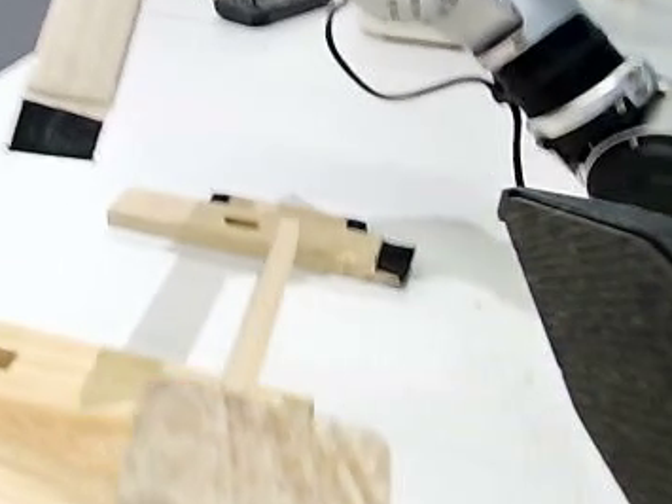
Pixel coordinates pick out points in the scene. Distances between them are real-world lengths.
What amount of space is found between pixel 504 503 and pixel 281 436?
194mm

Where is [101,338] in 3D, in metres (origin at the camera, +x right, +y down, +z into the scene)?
(-0.147, 0.054, 0.351)

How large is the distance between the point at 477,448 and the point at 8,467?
0.23m

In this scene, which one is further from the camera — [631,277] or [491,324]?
[491,324]

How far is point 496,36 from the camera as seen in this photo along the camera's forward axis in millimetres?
332

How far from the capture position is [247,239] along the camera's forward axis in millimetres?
412

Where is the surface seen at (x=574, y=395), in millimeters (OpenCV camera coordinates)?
(34, 21, 92)

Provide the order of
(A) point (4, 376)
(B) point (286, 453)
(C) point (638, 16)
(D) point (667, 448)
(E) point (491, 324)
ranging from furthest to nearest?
(C) point (638, 16) > (E) point (491, 324) > (A) point (4, 376) > (B) point (286, 453) > (D) point (667, 448)

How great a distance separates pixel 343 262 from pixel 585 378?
0.32 m

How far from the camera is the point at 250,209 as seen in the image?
1.438ft

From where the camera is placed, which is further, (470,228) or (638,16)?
(638,16)

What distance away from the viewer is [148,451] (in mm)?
157

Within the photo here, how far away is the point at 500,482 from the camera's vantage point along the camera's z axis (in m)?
0.31

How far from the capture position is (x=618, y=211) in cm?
8.4

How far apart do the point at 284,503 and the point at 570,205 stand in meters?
0.10

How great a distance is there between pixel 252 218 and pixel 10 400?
20.4 centimetres

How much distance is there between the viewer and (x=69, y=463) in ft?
0.87

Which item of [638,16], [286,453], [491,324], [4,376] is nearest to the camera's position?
[286,453]

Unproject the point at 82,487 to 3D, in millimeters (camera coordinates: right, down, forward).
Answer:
(-115, 106, 258)

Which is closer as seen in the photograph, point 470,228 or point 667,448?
point 667,448

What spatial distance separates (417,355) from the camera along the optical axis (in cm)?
36.5

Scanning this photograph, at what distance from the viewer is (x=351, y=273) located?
1.331ft
